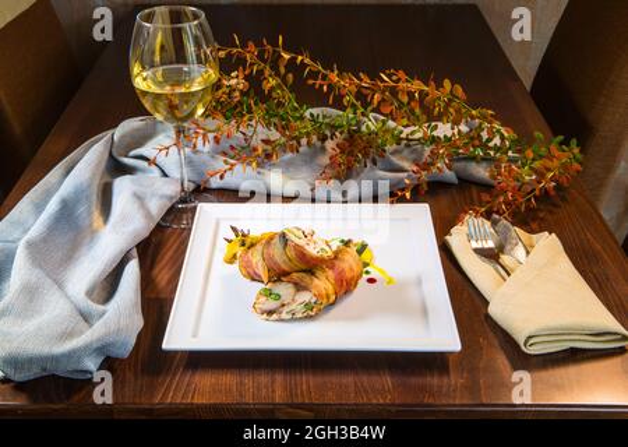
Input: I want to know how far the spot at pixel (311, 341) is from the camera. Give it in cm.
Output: 92 cm.
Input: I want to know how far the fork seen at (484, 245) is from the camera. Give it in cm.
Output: 105 cm.
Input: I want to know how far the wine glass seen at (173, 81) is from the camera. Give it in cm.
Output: 108 cm.
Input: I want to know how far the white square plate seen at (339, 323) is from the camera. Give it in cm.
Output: 95 cm.
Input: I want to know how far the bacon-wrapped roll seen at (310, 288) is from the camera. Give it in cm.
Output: 95 cm.
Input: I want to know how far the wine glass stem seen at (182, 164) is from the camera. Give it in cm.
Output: 112 cm.
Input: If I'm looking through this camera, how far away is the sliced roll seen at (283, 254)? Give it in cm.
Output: 96 cm.
